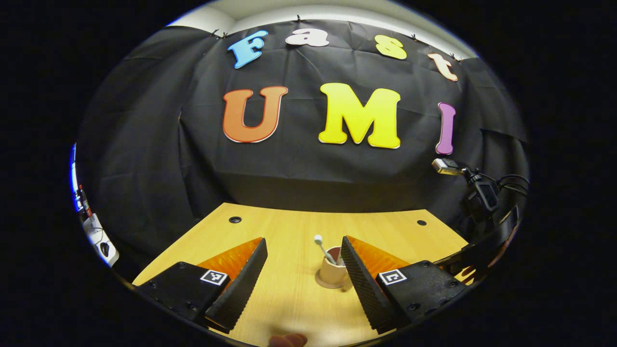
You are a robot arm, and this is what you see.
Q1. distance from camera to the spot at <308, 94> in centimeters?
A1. Approximately 53.5 centimeters.

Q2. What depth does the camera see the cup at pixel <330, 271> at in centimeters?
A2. Approximately 25.5 centimeters.

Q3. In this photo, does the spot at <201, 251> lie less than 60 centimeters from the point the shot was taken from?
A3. Yes.

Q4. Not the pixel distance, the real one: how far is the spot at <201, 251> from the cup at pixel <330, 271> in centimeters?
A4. Approximately 34.4 centimeters.

